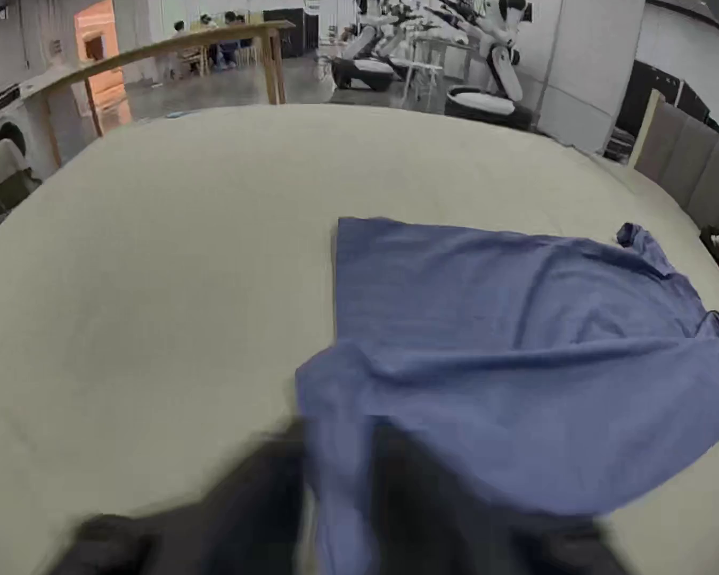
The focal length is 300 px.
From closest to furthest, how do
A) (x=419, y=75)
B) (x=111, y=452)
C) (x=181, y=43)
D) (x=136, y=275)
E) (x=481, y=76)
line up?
(x=111, y=452), (x=136, y=275), (x=181, y=43), (x=419, y=75), (x=481, y=76)

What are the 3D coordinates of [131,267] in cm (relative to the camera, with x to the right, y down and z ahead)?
(-24.1, -2.2, 26.2)

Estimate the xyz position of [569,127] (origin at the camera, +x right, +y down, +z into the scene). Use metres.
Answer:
(2.073, -1.541, 2.237)

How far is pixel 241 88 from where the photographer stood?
353.0 cm

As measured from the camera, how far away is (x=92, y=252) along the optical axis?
27.6cm

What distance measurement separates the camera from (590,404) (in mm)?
192

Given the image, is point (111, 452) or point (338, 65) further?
point (338, 65)

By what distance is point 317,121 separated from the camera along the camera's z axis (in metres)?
0.634

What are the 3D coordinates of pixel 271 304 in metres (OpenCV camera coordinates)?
(-0.073, 0.014, 0.244)

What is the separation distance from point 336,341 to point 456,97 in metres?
2.497

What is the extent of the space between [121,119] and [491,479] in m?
4.774

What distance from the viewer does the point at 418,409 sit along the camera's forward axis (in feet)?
0.564

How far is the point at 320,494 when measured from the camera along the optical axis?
132 millimetres

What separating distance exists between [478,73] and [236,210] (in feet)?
14.745

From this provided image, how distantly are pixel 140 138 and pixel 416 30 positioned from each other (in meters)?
4.324

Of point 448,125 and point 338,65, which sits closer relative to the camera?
point 448,125

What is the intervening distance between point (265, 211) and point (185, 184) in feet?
0.558

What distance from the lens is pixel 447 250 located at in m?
0.314

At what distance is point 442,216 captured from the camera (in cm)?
36.6

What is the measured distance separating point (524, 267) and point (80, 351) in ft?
1.478

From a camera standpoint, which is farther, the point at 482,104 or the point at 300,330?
the point at 482,104

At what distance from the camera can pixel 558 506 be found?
129 mm

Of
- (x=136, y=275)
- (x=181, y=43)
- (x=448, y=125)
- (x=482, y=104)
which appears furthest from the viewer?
(x=482, y=104)
